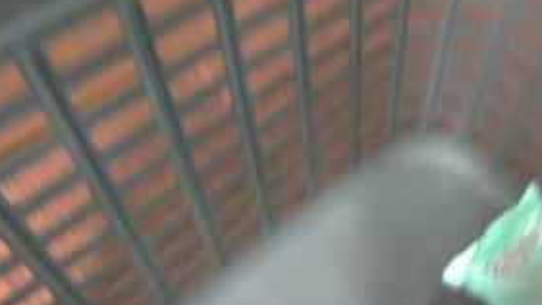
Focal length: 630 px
[INFO] farthest of the spot at column 209, row 58 and the spot at column 350, row 22: the spot at column 350, row 22
[INFO] farthest of the spot at column 6, row 97 and the spot at column 301, row 114: the spot at column 301, row 114
[INFO] farthest of the spot at column 149, row 280 and the spot at column 85, row 203: the spot at column 149, row 280
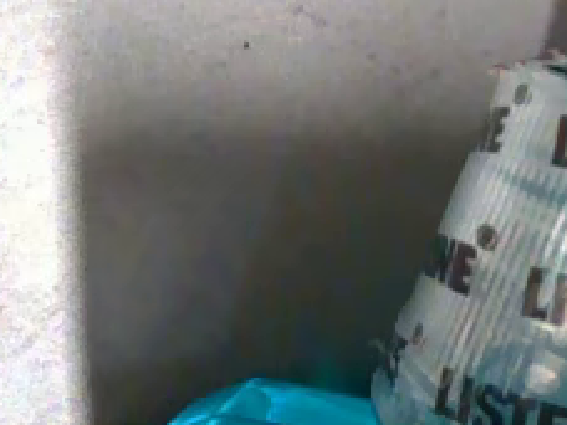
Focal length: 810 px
[INFO] farthest of the spot at column 525, row 334 and the spot at column 63, row 172: the spot at column 63, row 172
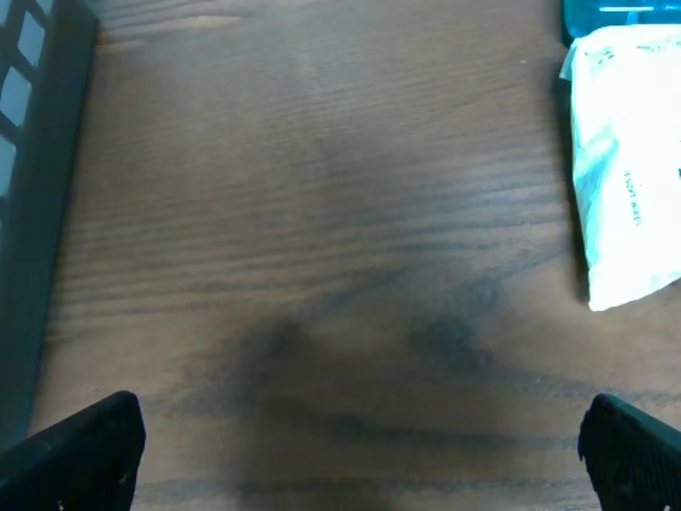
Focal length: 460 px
[INFO] farthest of the spot at column 253, row 189 and the spot at column 566, row 317: the spot at column 253, row 189
